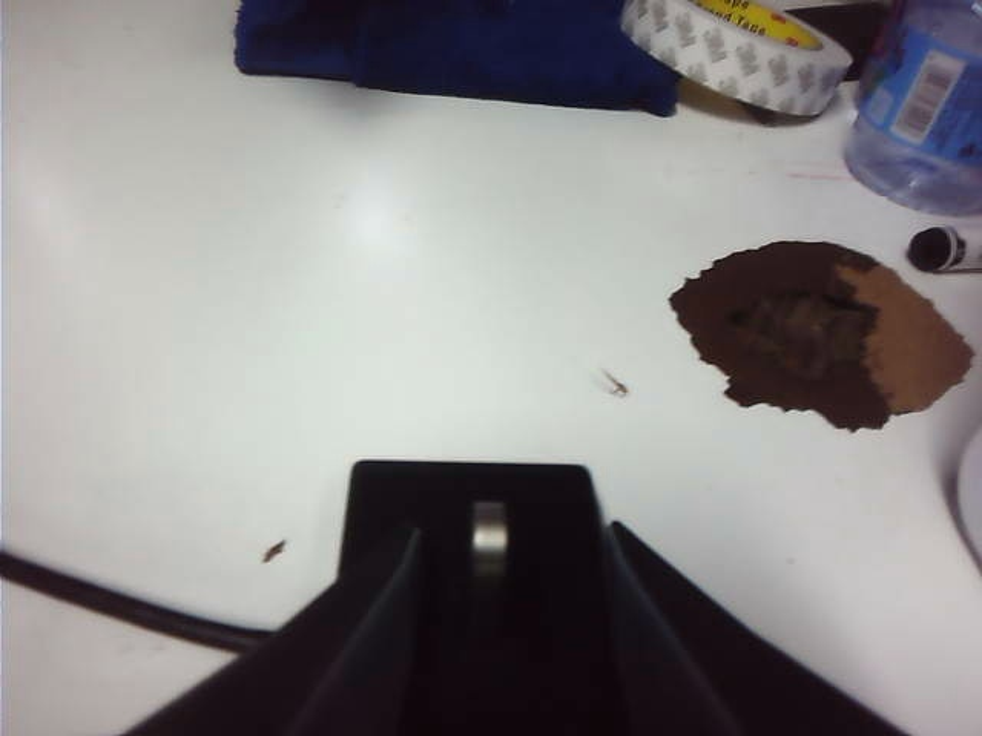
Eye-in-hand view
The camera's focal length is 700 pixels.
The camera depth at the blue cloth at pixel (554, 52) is 11.0 inches.
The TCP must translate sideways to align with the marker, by 5.3 inches to the right.
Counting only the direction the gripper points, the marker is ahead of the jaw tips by 5.3 inches.
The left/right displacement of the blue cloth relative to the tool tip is 1.0 inches to the right.
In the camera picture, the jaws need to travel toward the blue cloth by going up.
